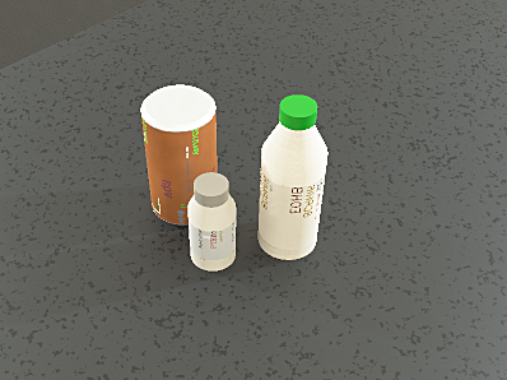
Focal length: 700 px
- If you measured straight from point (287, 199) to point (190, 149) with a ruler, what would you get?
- approx. 96 mm
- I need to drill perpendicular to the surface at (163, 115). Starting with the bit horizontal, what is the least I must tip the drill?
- approx. 89°
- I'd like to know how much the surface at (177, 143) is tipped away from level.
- approx. 90°
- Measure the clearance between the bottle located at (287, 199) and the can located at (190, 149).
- approx. 49 mm
